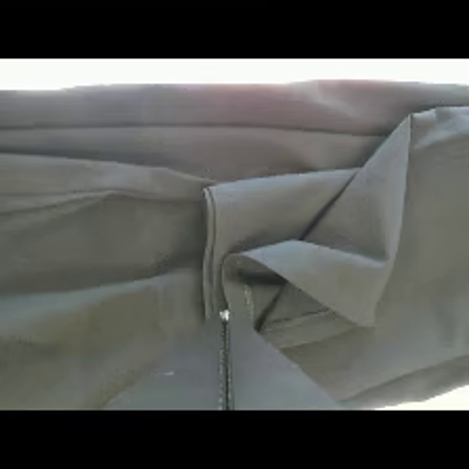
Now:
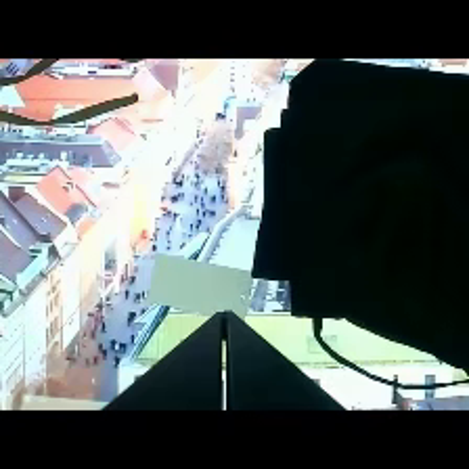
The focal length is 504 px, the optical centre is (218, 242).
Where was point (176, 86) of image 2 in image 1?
out of view
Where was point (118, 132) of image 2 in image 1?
out of view
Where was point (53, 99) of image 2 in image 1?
out of view
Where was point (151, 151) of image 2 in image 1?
out of view
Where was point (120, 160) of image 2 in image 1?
out of view
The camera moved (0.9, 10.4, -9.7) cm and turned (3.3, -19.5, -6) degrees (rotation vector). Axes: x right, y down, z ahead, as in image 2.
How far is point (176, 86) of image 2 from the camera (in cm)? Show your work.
In image 1: out of view, so can't triangulate
Depth ≈ 49.5 cm
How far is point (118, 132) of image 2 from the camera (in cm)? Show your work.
In image 1: out of view, so can't triangulate
Depth ≈ 50.9 cm
